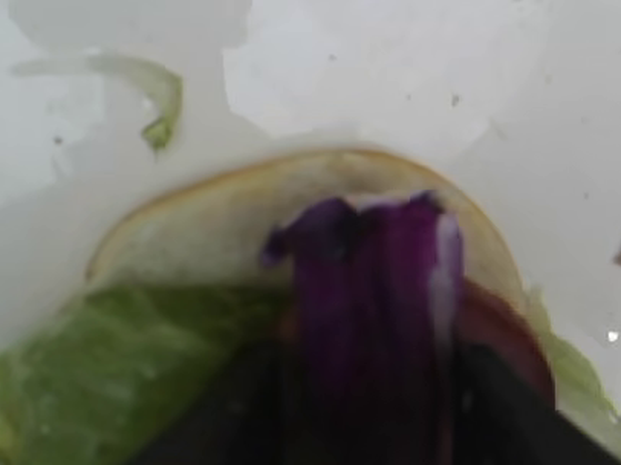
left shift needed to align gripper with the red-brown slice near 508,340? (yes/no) No
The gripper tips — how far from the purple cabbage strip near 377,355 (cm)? 1.7 centimeters
